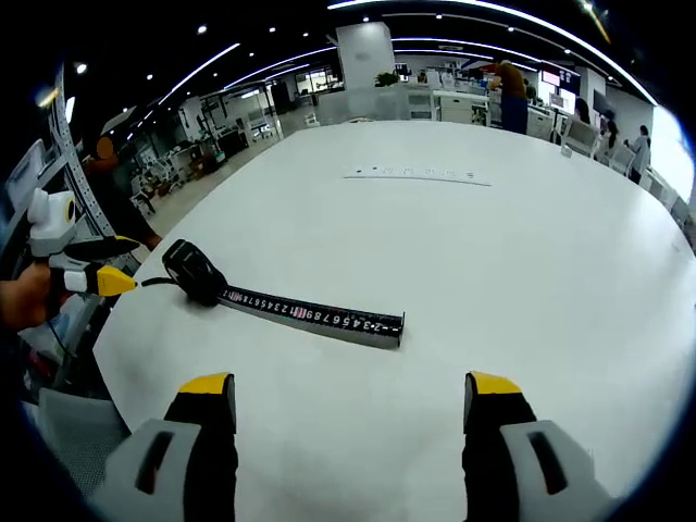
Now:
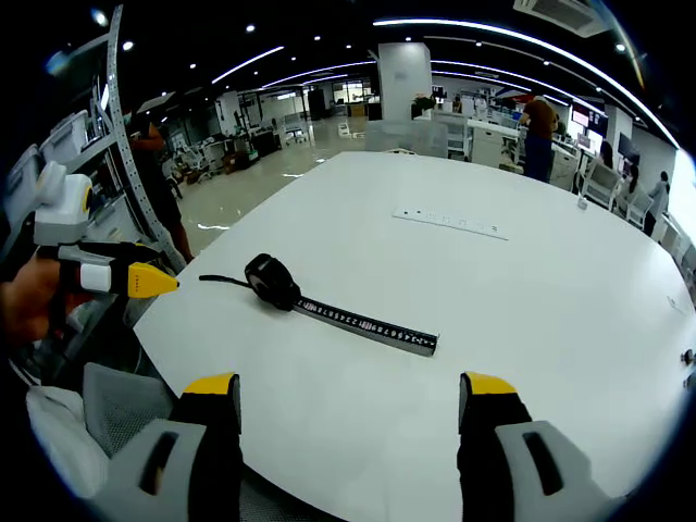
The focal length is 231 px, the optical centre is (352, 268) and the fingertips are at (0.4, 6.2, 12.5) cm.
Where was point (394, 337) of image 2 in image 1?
[337, 326]
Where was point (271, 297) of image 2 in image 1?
[195, 292]
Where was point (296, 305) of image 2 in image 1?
[221, 297]
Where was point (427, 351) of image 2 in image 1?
[387, 340]
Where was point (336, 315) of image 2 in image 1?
[263, 303]
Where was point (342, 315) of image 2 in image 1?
[269, 303]
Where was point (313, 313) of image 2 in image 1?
[239, 304]
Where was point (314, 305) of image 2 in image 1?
[240, 293]
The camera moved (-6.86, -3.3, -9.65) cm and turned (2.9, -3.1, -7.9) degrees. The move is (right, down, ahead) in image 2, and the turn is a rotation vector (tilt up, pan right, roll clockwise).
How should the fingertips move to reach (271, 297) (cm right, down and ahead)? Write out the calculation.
Match in image 1: (195, 292)
Lens distortion: too large to triangulate
Depth by eye ≈ 35.8 cm
Right of the camera ≈ -13.2 cm
Down from the camera ≈ 4.7 cm
Offset = (right, down, depth) - fingertips = (-13.2, 4.7, 35.8) - (0.4, 6.2, 12.5) = (-13.6, -1.5, 23.3) cm
If I closed now, would that point be between the fingertips? no
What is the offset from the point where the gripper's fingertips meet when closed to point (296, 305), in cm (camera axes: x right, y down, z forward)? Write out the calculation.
Match in image 1: (221, 297)
Lens distortion: too large to triangulate
Depth by eye ≈ 36.7 cm
Right of the camera ≈ -9.2 cm
Down from the camera ≈ 6.0 cm
Offset = (right, down, depth) - fingertips = (-9.2, 6.0, 36.7) - (0.4, 6.2, 12.5) = (-9.6, -0.2, 24.2) cm
If I closed now, would that point be between the fingertips? no
